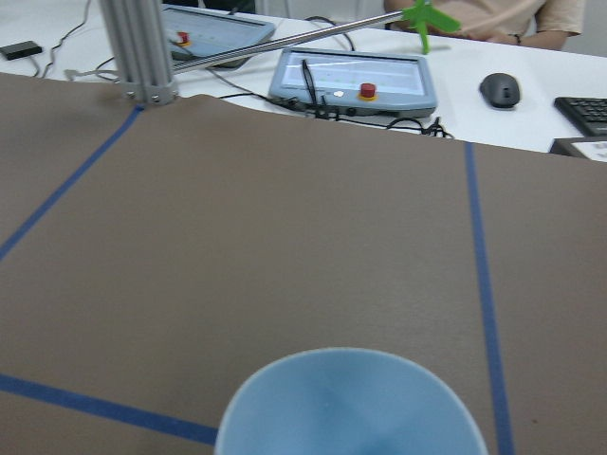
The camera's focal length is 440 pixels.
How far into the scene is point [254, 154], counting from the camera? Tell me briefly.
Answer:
Its depth is about 49.4 cm.
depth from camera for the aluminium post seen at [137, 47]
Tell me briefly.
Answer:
It's roughly 51.0 cm from the lens.
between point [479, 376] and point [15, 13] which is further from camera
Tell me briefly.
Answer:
That's point [15, 13].
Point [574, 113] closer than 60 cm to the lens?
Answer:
Nope
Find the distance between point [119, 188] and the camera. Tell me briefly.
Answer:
Somewhere near 43.8 cm.
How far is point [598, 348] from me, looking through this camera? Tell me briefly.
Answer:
Around 32.7 cm.
